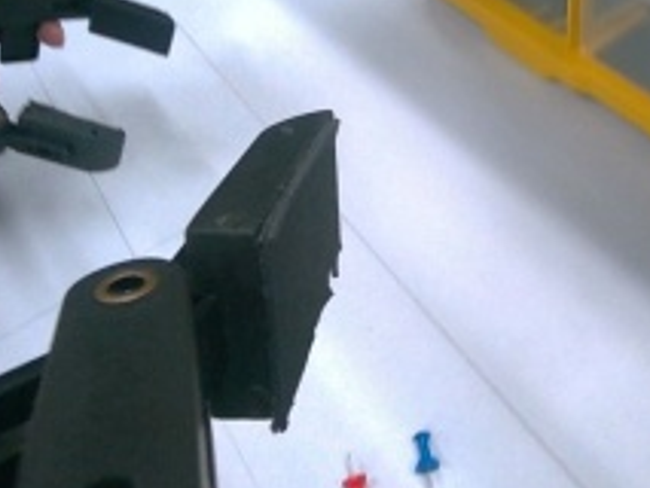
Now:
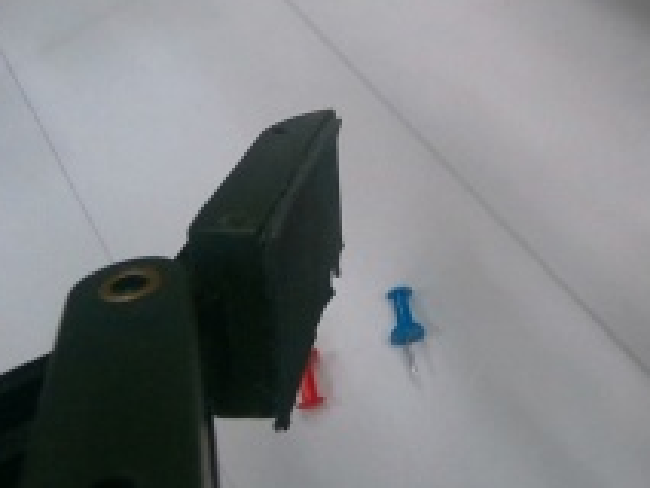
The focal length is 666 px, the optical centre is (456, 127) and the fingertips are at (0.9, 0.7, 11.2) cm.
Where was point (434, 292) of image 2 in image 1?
[446, 435]
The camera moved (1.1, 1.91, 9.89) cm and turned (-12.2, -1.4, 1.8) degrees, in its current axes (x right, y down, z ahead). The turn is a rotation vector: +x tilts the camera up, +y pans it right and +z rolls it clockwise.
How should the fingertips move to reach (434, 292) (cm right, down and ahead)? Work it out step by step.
Match in image 1: (446, 435)
Lens distortion: small
With the camera's turn undone = (446, 435) rotated by (12.2, 1.4, -1.8) degrees = (469, 276)
Shift in x = 469 - 434 = 35 px
Pixels from centre = 469 - 456 = 13 px
Depth = (focal length * move right - pixels from centre * move ahead) / shift = (666 * 1.1 - 13 * 9.89) / 35 = (732.6 - 128.57) / 35 = 604.03 / 35 = 17.3 cm
Right of the camera = (x - centre x) * depth / focal length = (434 - 456) * 17.3 / 666 = -0.6 cm
Down from the camera = (y - centre y) * depth / focal length = (292 - 127) * 17.3 / 666 = 4.3 cm
From the fingertips = (right, down, depth) - fingertips = (-0.6, 4.3, 17.3) - (0.9, 0.7, 11.2) = (-1.5, 3.6, 6.1) cm
Between the fingers? no
